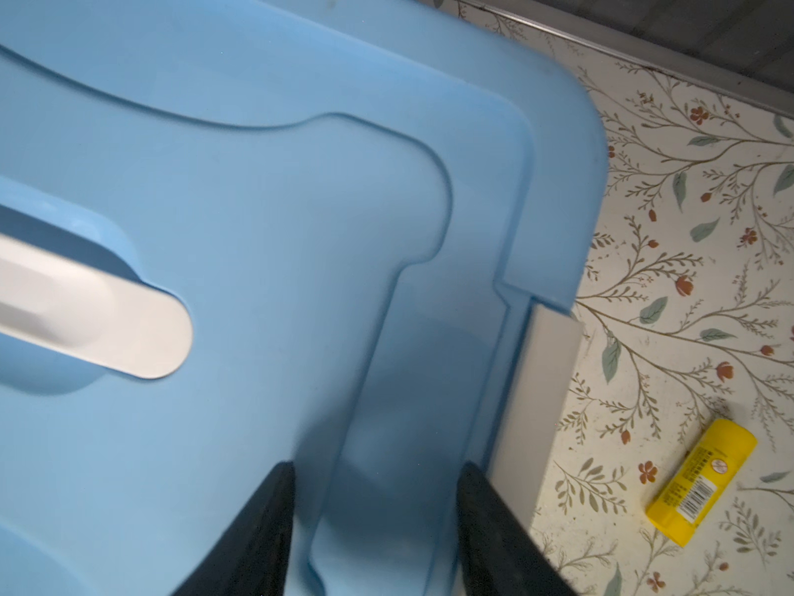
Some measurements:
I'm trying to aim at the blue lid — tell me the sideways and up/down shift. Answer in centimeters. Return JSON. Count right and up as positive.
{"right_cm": -1.1, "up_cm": 7.3}
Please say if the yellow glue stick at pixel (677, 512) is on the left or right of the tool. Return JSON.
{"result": "right"}
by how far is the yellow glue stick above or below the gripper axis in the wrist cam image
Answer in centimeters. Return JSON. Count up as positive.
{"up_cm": -16.5}
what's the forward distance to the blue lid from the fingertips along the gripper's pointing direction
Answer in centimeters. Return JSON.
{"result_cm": 4.6}
